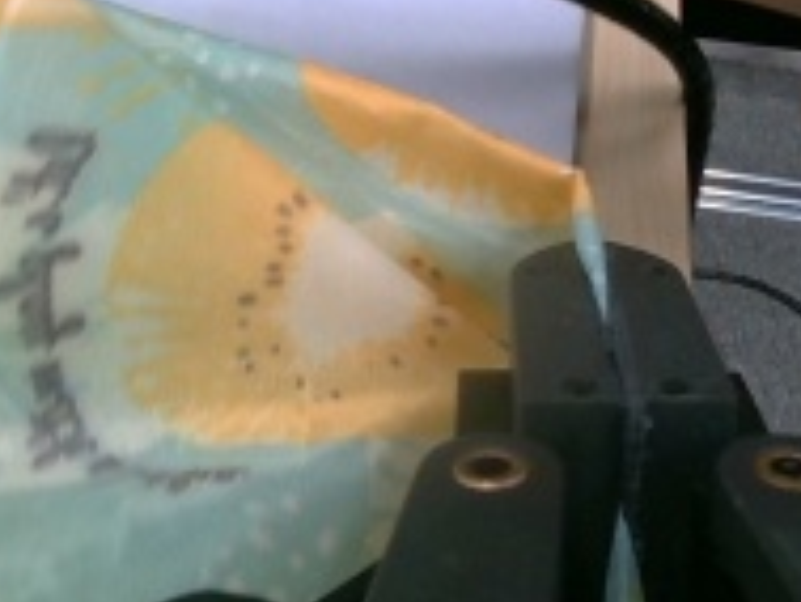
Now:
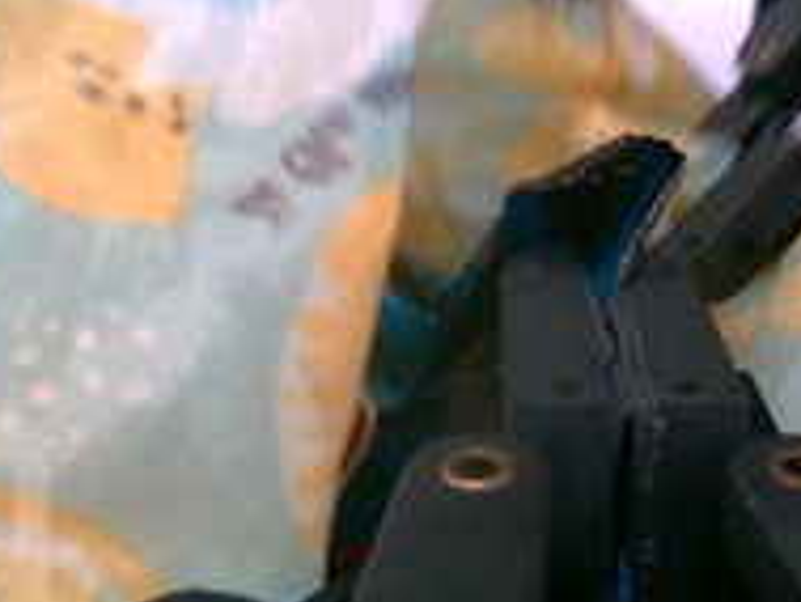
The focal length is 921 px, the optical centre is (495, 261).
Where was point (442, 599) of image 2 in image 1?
on the gripper
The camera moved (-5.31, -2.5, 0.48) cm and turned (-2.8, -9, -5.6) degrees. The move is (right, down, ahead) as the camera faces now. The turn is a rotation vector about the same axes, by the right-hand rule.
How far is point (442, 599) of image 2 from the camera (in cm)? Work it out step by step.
In image 1: it moves with the camera, so can't triangulate
Estimated depth: about 5.8 cm
